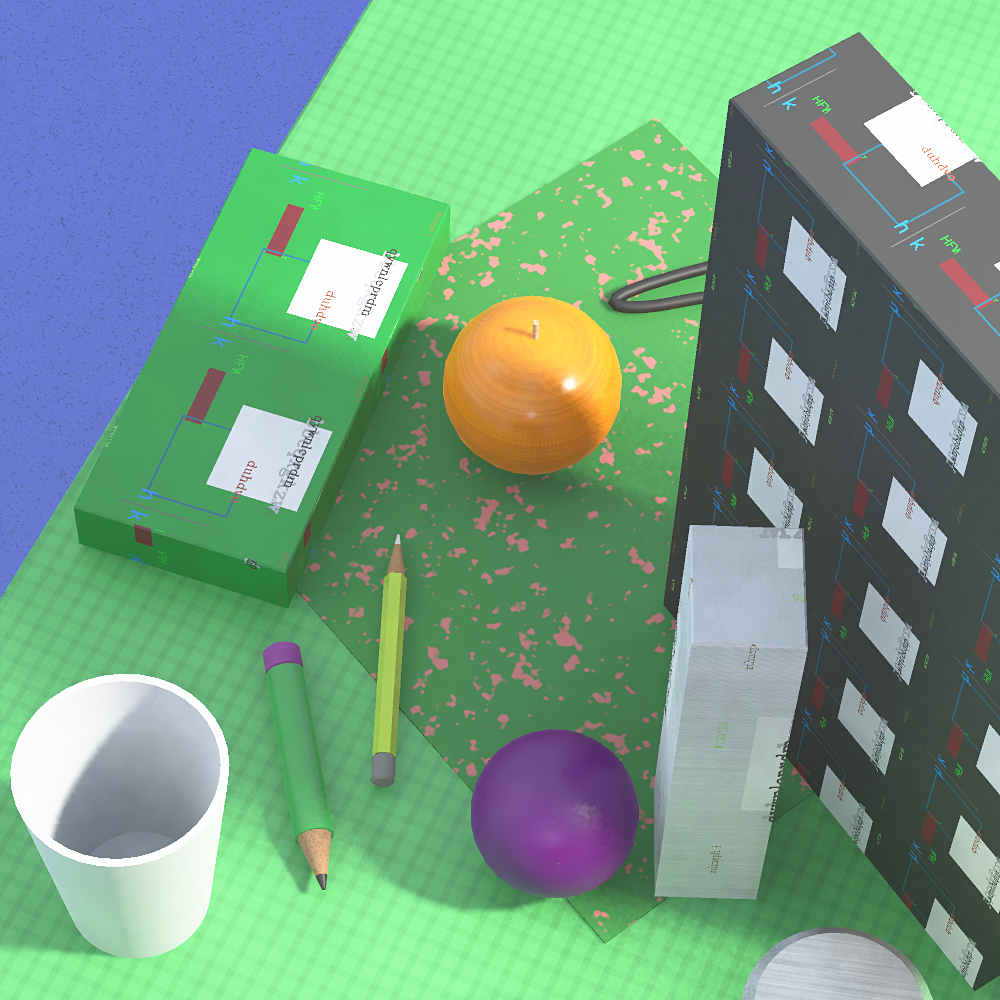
**Question:** Estimate depth: the spot at (222,587). Measure in m. Reply in plain English.
**Answer:** That's 1.32 meters.

**Question:** How far away from the viewer does the spot at (403,298) sit (m)? Reply in plain English.
**Answer:** About 1.37 meters.

**Question:** Does the pencil at (389,671) lie beyond 2 meters of the camera?
**Answer:** no

**Question:** Compute the depth of the spot at (680,481) in camera coordinates. Measure in m. Reply in plain English.
**Answer:** It's about 1.25 meters away.

**Question:** distance from camera to the marker at (299,755) (m)? Reply in plain English.
**Answer:** It's about 1.27 meters away.

**Question:** depth of the box at (265,378)
Measure in m. Reply in plain English.
**Answer:** It's about 1.35 meters away.

**Question:** If I'm looking through this camera, how far away is the spot at (109,795) (m)? Reply in plain English.
**Answer:** It's 1.24 meters away.

**Question:** Is the spot at (584,394) nearer than 2 meters to the camera or not?
**Answer:** yes

